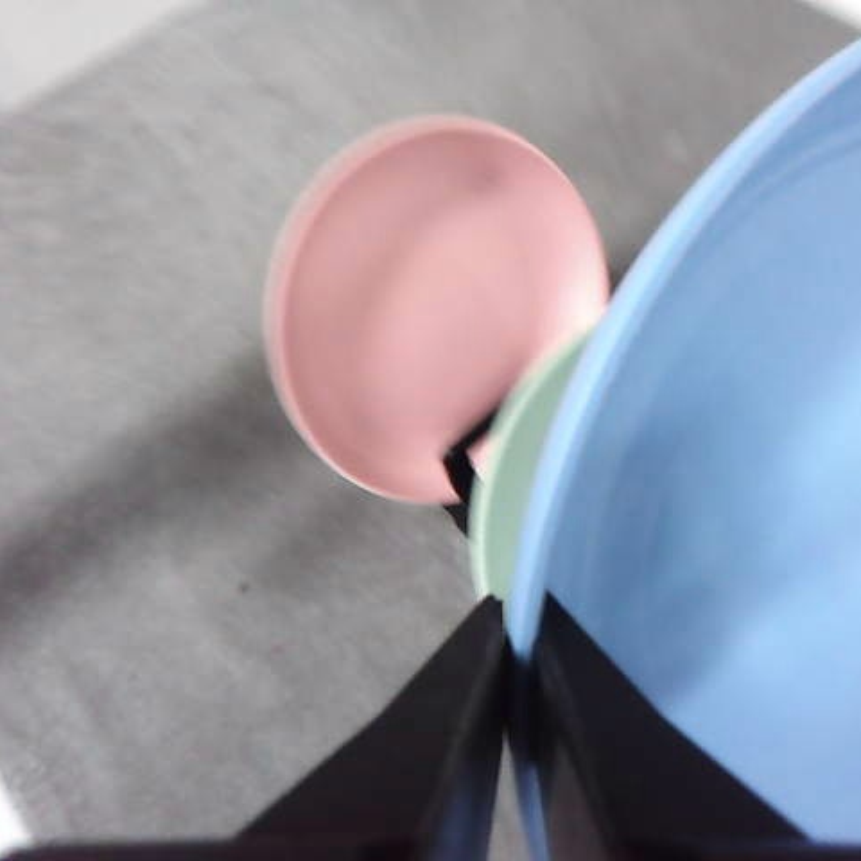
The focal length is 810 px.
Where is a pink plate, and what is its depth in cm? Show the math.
Location: (438, 259)
Edge pixels: (305, 440), (535, 149)
Span in the image = √((535 − 305)² + (440 − 149)²) = 371 px
Physical span ≈ 18.8 cm
Distance = focal length × physical span / span in the image = 810 × 18.8 / 371 = 41.0 cm
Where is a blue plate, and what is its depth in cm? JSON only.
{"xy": [800, 510], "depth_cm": 16.7}
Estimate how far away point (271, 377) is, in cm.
54.3
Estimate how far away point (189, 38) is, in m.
0.728
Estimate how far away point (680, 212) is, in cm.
9.8
